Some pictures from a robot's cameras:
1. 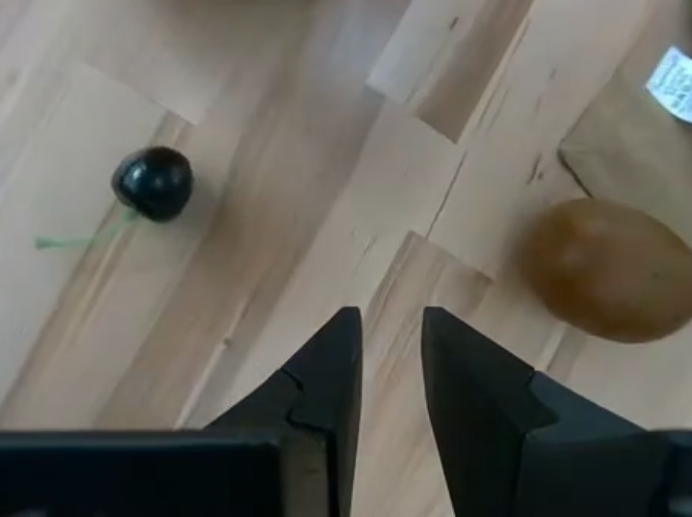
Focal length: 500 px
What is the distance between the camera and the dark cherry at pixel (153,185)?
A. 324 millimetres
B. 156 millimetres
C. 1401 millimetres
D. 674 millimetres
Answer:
B
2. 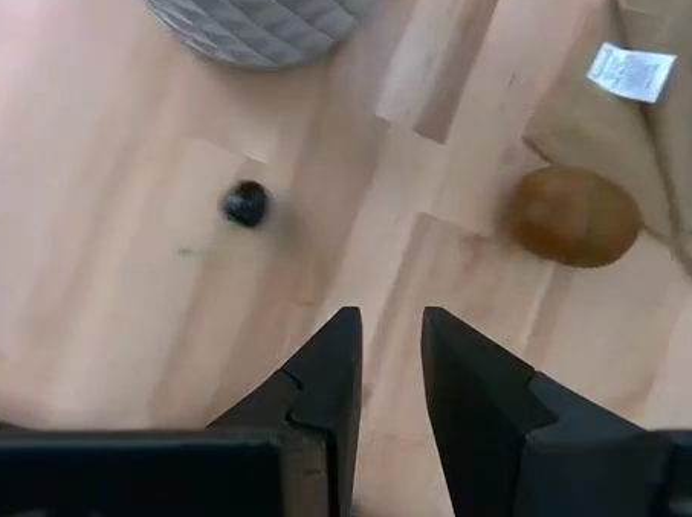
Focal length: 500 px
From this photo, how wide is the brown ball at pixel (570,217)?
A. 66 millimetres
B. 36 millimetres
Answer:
A
